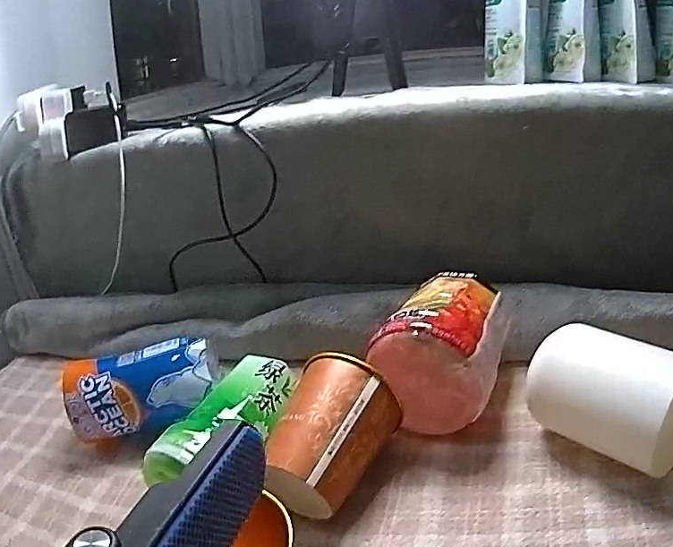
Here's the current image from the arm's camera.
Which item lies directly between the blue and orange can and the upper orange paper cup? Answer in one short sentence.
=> A green container with Chinese characters lies between them.
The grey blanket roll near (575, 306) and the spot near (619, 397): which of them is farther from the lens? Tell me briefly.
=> The more distant is the grey blanket roll.
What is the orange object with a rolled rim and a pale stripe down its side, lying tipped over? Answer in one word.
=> Cup
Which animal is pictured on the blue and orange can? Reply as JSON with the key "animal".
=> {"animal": "polar bear"}
